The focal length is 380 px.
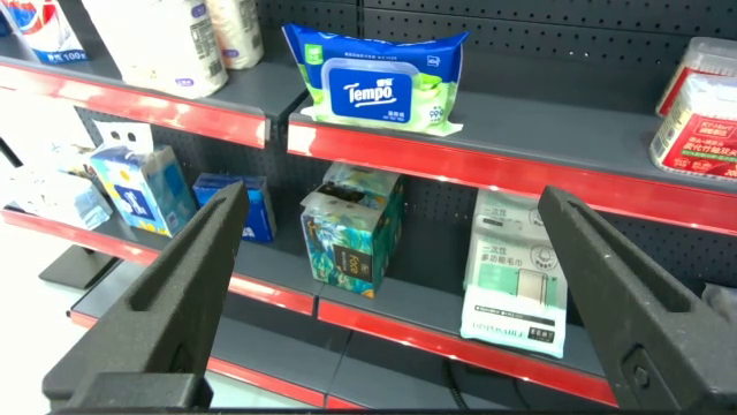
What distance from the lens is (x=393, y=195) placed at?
2.268 feet

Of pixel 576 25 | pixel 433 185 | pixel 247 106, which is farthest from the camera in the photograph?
pixel 433 185

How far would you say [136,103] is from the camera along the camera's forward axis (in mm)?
519

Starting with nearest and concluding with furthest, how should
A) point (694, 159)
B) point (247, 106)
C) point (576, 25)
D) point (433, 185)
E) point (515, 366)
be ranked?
point (694, 159) < point (247, 106) < point (576, 25) < point (515, 366) < point (433, 185)

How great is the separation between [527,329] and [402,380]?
0.418 metres

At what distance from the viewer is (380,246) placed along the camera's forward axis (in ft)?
2.226

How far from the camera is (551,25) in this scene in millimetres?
577

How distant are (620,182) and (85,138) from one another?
57.33 inches

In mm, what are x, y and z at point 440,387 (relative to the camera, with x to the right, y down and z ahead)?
(178, 433, 947)

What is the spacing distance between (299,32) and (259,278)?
497 mm

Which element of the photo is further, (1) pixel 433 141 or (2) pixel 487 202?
(2) pixel 487 202

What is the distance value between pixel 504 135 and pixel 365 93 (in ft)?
0.551

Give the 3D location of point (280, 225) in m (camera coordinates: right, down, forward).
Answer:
(-0.206, 0.027, 0.882)

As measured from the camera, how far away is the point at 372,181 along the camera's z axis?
691 mm

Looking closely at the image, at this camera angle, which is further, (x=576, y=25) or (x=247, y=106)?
(x=576, y=25)

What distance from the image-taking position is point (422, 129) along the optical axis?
1.424 ft

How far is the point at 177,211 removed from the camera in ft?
2.691

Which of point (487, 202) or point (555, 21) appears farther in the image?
point (487, 202)

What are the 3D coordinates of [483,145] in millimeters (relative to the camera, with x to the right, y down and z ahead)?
(127, -76, 423)

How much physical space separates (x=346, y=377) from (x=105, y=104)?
77.4cm

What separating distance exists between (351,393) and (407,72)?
2.619ft

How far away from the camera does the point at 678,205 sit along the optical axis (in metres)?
0.386

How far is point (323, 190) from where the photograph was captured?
669 millimetres
